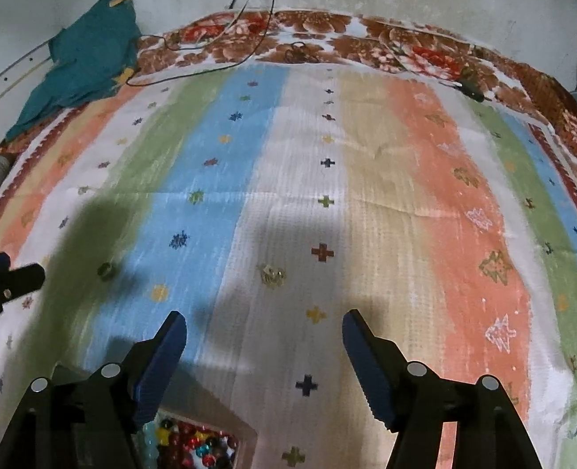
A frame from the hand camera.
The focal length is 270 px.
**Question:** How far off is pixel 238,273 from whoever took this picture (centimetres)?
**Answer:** 23.4

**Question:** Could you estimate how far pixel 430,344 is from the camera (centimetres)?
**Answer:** 18.9

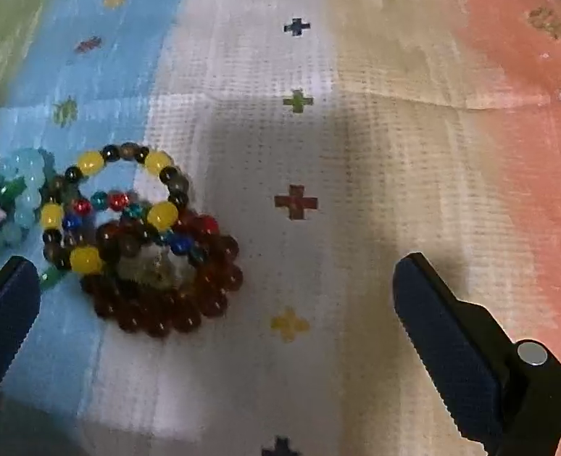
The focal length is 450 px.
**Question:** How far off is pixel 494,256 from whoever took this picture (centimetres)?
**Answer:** 19.5

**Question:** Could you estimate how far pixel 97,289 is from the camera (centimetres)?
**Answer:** 19.5

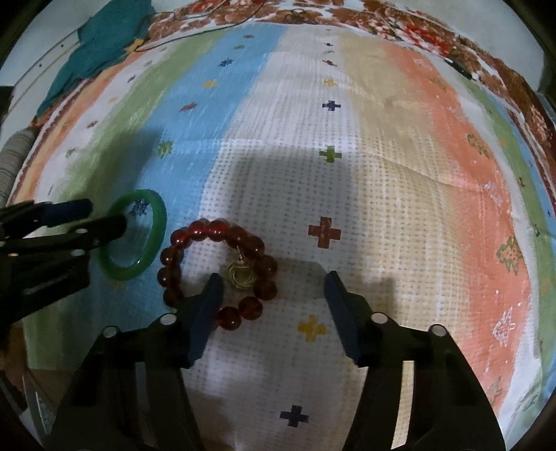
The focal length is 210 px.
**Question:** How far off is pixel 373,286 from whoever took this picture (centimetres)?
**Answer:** 11.2

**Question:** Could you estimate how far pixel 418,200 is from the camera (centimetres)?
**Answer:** 13.0

